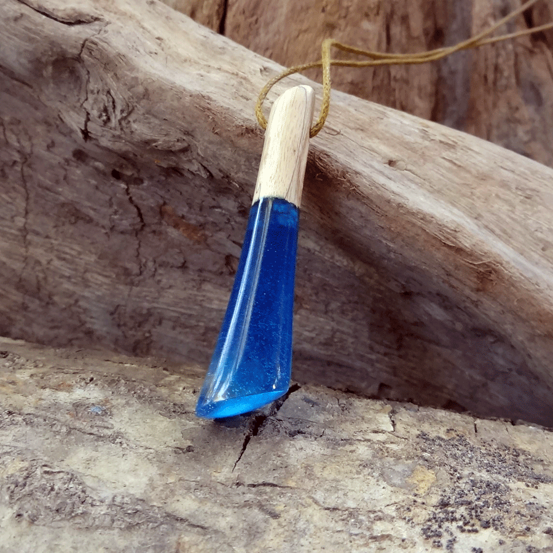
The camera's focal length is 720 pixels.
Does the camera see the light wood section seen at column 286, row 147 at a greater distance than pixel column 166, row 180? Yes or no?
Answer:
no
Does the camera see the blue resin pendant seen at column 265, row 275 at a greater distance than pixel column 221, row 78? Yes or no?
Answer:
no
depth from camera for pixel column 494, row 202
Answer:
13.5 centimeters
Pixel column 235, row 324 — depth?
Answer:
11.7 centimeters
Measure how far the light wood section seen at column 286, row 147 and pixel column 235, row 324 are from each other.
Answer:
3.2 centimeters
